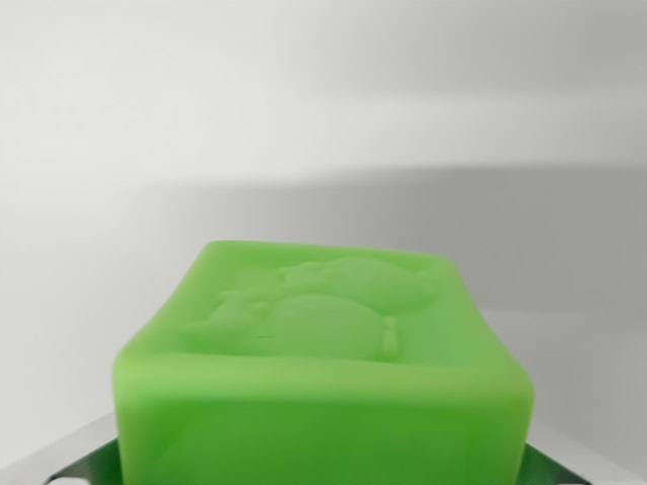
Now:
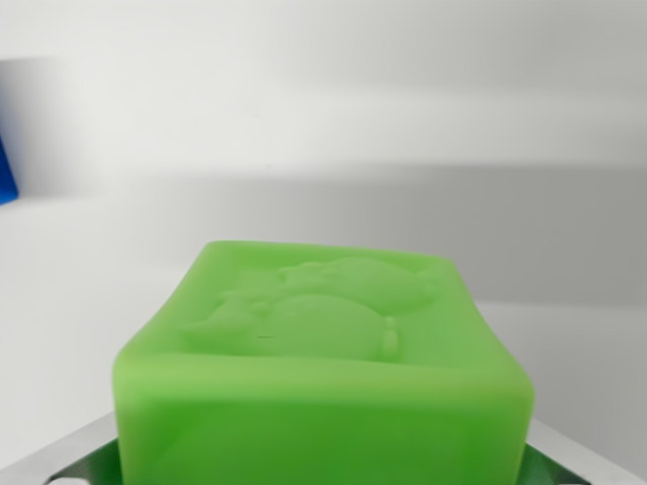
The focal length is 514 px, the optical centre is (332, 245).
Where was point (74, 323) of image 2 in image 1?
out of view
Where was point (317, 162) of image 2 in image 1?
[13, 95]
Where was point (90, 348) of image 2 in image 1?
out of view
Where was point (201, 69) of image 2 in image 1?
out of view
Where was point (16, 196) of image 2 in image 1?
out of view
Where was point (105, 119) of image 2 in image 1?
out of view
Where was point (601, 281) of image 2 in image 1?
[349, 216]
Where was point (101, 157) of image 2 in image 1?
out of view
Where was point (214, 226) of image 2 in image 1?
out of view
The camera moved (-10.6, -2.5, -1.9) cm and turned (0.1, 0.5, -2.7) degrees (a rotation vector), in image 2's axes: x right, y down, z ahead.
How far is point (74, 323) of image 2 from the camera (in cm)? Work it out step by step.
In image 1: out of view, so can't triangulate
Depth by eye: about 22.1 cm
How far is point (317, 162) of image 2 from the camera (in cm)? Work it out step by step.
In image 1: (13, 95)
Lens distortion: small
Corrected for the turn = (13, 95) rotated by (-0.1, -0.5, 2.7) degrees = (14, 80)
Shift in x = 14 - 317 = -303 px
Pixels from centre = 14 - 332 = -318 px
Depth = (focal length * move right - pixels from centre * move ahead) / shift = (514 * (-10.6) - (-318) * (-1.9)) / (-303) = (-5448.4 - 604.2) / (-303) = -6052.6 / (-303) = 20.0 cm
